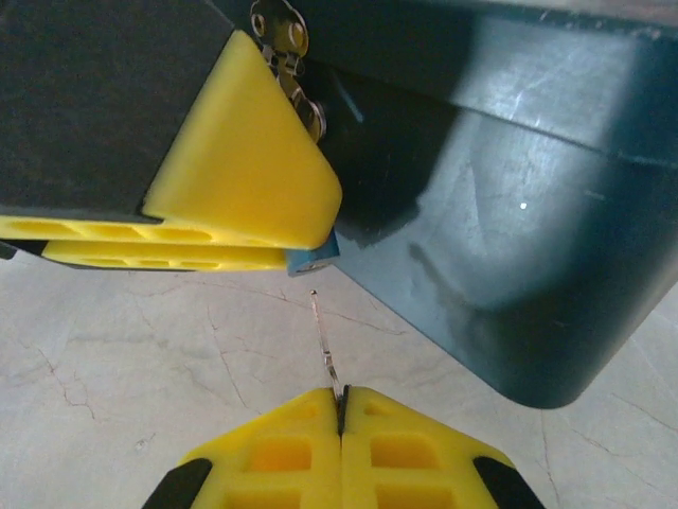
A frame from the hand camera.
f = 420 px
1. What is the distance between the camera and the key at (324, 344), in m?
0.176 m.
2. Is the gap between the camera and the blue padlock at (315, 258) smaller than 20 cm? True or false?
True.
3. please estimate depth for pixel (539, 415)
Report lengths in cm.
13.8 cm.
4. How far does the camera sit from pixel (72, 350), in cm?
23.8 cm.
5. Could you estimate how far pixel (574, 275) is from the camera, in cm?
6.3 cm.
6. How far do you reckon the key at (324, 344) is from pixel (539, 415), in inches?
3.3 in.
